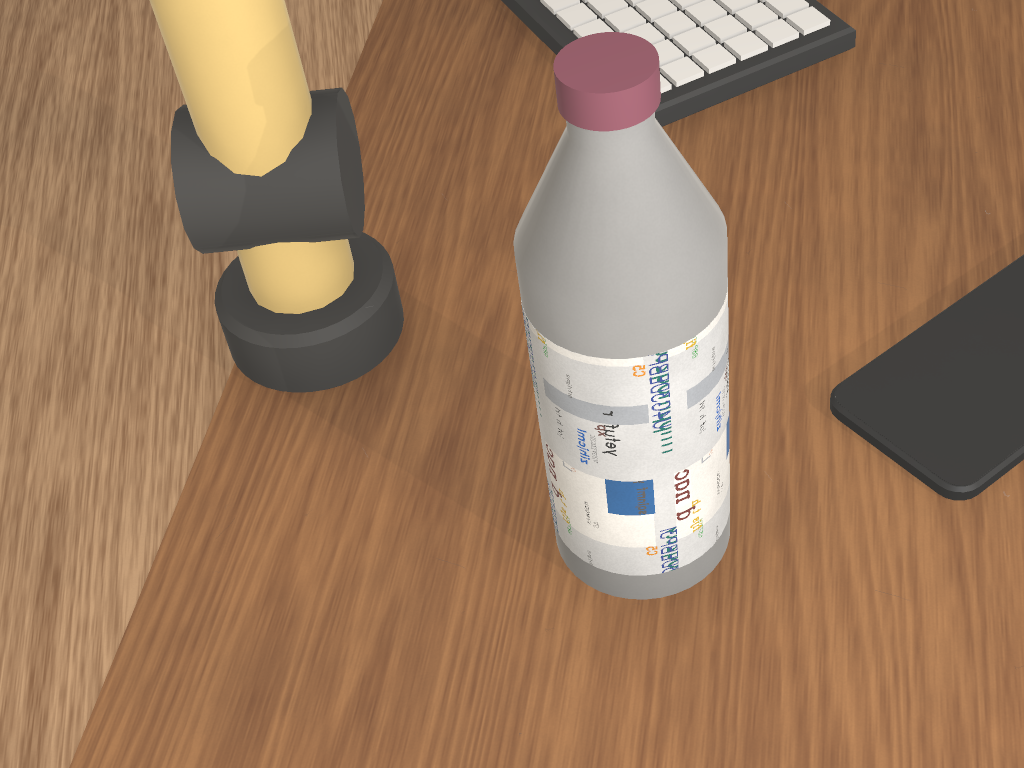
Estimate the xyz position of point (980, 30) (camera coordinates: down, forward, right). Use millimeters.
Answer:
(-183, 775, 243)

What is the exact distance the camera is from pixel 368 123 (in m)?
0.779

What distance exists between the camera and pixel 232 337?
636 mm

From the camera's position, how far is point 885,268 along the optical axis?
661 mm

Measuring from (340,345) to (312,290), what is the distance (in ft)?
0.085

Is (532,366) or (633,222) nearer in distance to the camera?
(633,222)

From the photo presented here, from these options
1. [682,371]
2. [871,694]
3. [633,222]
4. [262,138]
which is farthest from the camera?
[262,138]

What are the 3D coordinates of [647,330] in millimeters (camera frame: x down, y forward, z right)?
(-16, 454, 41)

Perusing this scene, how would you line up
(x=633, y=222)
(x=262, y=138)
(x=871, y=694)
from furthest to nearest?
(x=262, y=138) > (x=871, y=694) > (x=633, y=222)

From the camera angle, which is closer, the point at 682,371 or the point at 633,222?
the point at 633,222

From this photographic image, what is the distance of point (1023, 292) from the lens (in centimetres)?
63.0

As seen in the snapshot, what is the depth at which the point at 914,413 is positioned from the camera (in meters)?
0.590

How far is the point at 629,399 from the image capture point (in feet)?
1.558

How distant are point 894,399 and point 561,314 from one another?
19.8 centimetres

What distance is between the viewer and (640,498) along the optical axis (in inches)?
20.11

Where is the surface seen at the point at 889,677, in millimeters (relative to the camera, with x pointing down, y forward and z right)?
(102, 520, 131)

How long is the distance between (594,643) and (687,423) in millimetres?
100

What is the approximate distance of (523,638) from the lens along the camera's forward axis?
21.56 inches

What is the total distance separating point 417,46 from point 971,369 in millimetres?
371

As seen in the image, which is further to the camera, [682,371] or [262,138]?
[262,138]

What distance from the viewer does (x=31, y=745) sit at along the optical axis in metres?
0.540

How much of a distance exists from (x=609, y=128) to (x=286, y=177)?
0.192 m

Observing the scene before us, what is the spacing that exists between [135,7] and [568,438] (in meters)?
0.515
